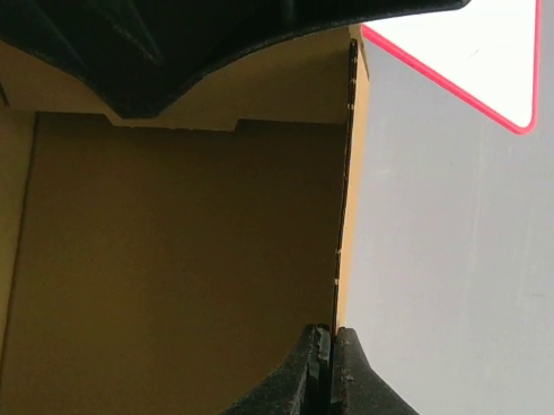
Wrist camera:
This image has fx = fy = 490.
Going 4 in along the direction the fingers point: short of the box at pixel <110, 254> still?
no
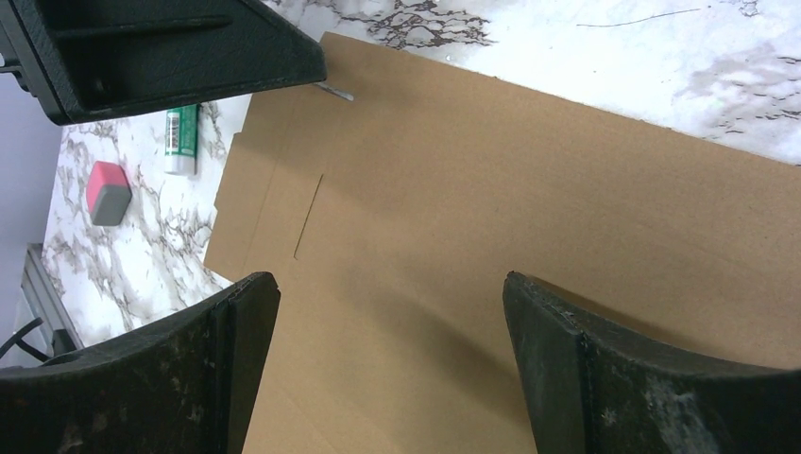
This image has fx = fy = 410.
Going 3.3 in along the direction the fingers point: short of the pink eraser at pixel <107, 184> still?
yes
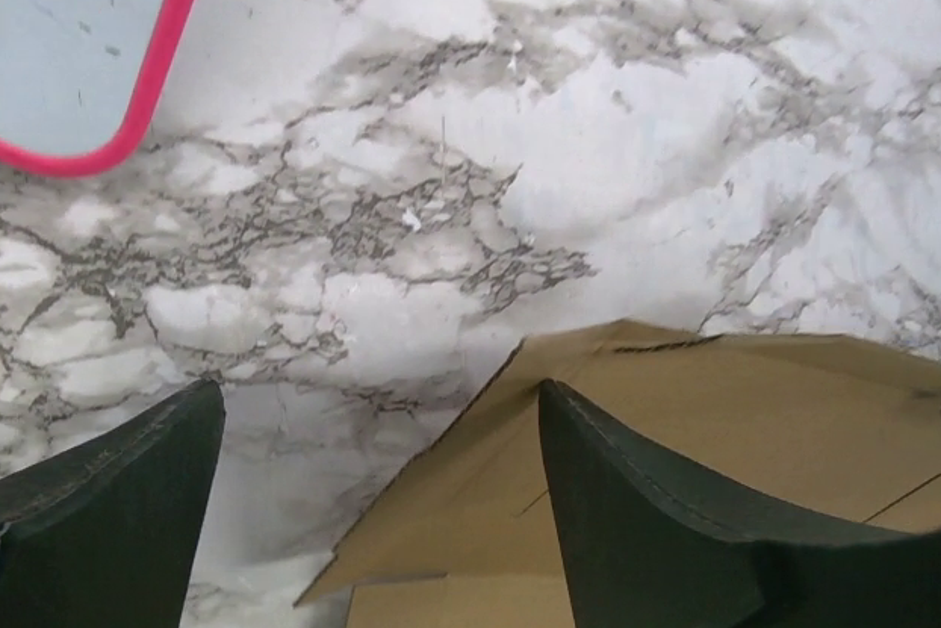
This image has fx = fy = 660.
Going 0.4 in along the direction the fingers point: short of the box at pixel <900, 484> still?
yes
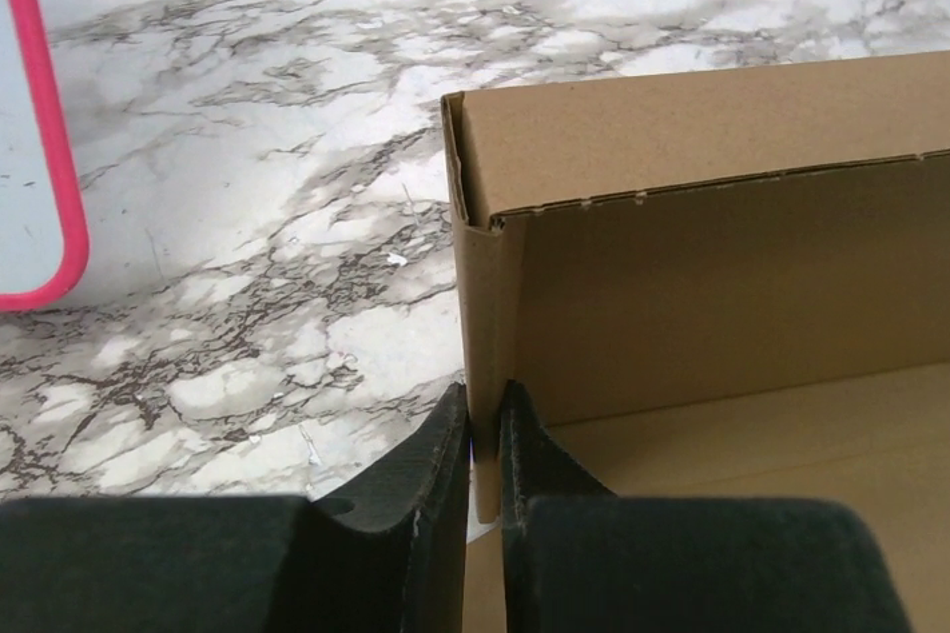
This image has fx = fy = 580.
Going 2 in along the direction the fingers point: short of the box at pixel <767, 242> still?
no
